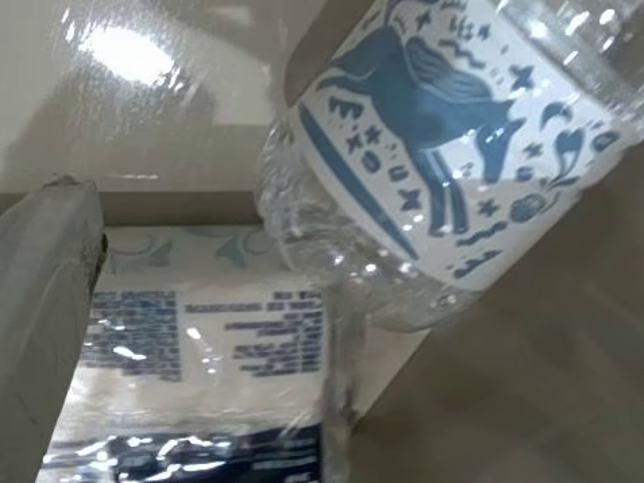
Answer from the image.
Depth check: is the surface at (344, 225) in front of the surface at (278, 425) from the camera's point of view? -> yes
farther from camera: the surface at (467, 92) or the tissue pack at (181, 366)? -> The tissue pack at (181, 366), I'd say.
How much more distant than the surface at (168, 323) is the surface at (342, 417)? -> It's 39 mm deeper.
